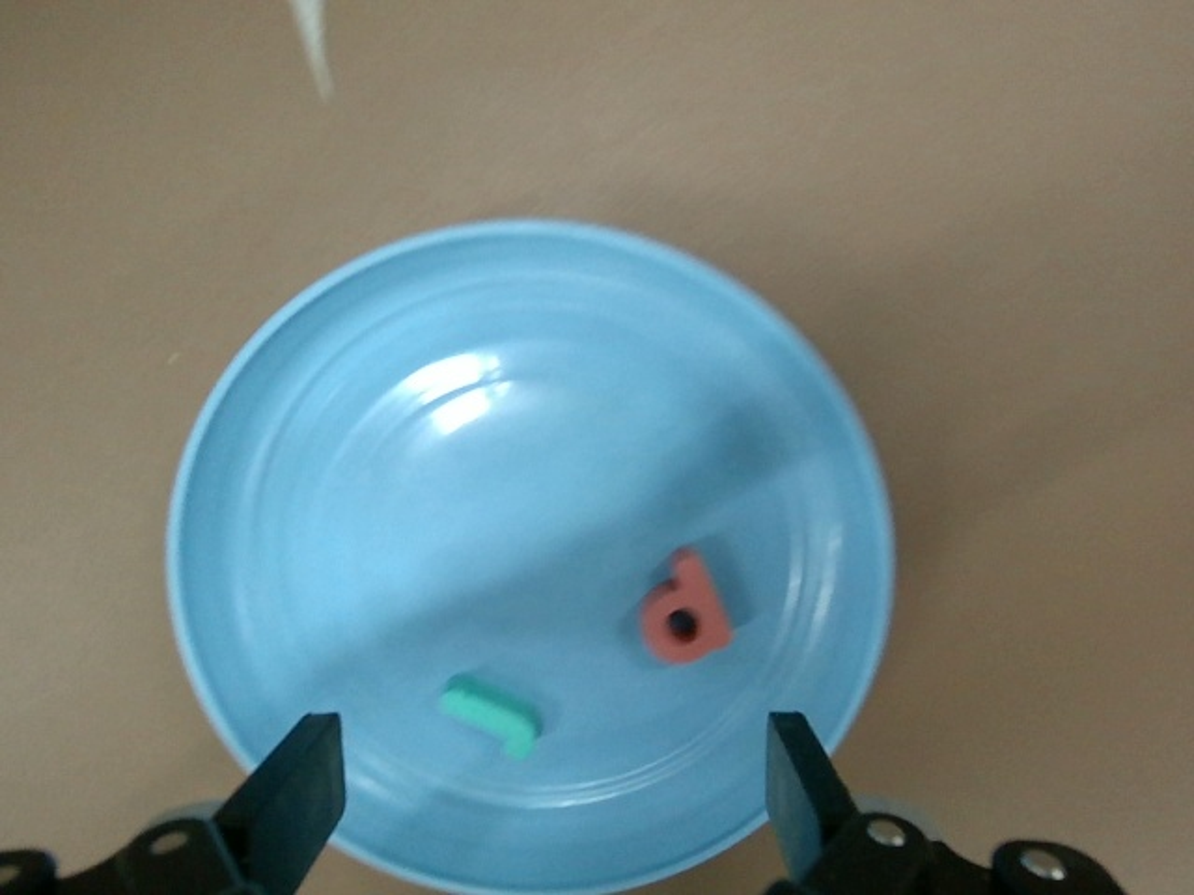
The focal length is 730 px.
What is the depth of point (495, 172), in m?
0.20
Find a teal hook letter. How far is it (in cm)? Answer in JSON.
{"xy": [495, 709], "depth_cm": 22.1}
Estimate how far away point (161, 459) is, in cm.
21.2
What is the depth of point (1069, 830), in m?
0.24
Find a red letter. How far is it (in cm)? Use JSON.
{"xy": [685, 618], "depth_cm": 21.8}
